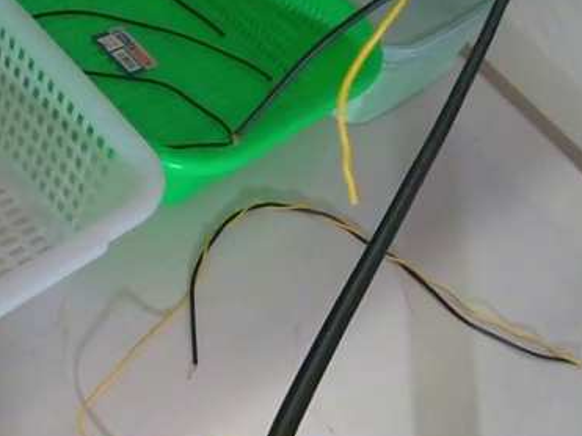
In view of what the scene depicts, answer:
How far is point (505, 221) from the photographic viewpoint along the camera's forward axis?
60.3 cm

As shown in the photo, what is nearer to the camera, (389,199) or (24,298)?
(24,298)

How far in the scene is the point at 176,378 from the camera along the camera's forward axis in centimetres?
39.7

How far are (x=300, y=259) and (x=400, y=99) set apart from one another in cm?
23.0

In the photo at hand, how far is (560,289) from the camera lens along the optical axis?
576 mm

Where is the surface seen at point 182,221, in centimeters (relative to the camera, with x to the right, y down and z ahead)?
(-8.3, 0.3, 46.9)

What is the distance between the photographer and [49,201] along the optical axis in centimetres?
41.8

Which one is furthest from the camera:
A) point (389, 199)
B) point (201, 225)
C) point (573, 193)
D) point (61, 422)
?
point (573, 193)

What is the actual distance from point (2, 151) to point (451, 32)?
40.8 centimetres

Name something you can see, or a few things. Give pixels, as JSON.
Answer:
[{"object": "black cable", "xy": [374, 259]}]

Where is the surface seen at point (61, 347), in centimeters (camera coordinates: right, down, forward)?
(-14.6, 8.3, 38.1)

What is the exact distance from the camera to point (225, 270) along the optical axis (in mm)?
459

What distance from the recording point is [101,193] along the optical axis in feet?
1.257

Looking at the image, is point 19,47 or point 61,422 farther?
point 19,47

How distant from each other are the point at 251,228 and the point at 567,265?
31.4 centimetres

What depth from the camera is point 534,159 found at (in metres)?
0.678

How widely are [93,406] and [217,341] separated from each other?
3.76 inches

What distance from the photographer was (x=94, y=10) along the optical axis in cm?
56.1
